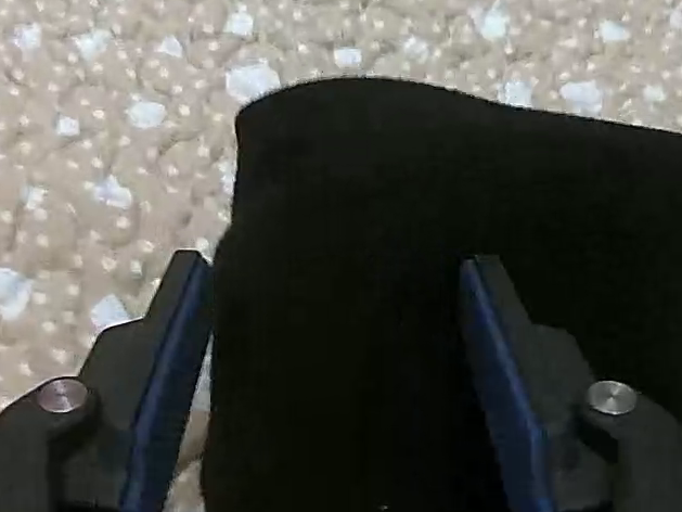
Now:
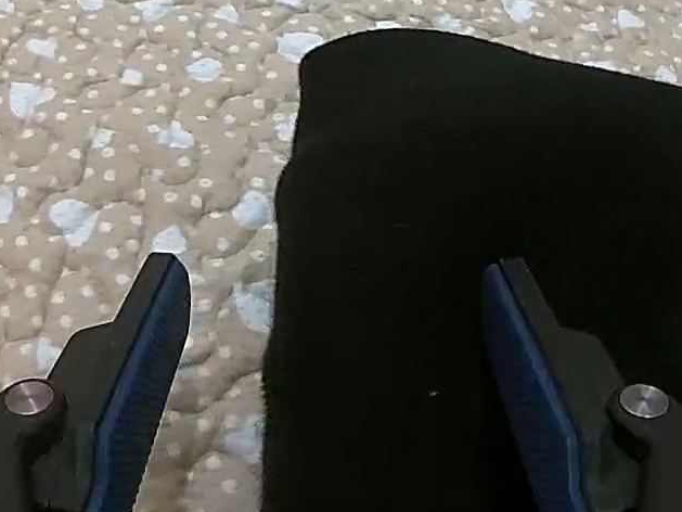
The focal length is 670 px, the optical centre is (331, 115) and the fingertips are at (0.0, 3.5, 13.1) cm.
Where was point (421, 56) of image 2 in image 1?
[376, 104]
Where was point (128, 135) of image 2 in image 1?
[63, 192]
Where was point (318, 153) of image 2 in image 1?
[275, 203]
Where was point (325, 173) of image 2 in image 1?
[282, 221]
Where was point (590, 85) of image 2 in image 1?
[562, 127]
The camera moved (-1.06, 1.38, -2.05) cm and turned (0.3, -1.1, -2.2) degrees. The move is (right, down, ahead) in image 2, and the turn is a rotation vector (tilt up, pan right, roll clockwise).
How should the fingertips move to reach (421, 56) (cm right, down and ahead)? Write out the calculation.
Match in image 1: (376, 104)
Lens distortion: small
Without the rotation = (376, 104) rotated by (-0.3, 1.1, 2.2) degrees = (389, 109)
Disparity in y = 109 - 56 = 53 px
Pixels from centre = 109 - 115 = -6 px
Depth = (focal length · move down - pixels from centre · move ahead) / disparity = (670 · 1.38 - (-6) · (-2.05)) / 53 = (924.6 - 12.3) / 53 = 912.3 / 53 = 17.2 cm
Right of the camera = (x - centre x) · depth / focal length = (421 - 331) · 17.2 / 670 = 2.3 cm
Down from the camera = (y - centre y) · depth / focal length = (56 - 115) · 17.2 / 670 = -1.5 cm
Offset = (right, down, depth) - fingertips = (2.3, -1.5, 17.2) - (0.0, 3.5, 13.1) = (2.3, -5.0, 4.1) cm
Between the fingers? no
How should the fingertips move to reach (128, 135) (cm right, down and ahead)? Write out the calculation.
Match in image 1: (63, 192)
Lens distortion: too large to triangulate
Estimated depth ≈ 20.2 cm
Right of the camera ≈ -6.3 cm
Down from the camera ≈ 0.6 cm
Offset = (right, down, depth) - fingertips = (-6.3, 0.6, 20.2) - (0.0, 3.5, 13.1) = (-6.3, -2.9, 7.1) cm
Between the fingers? no
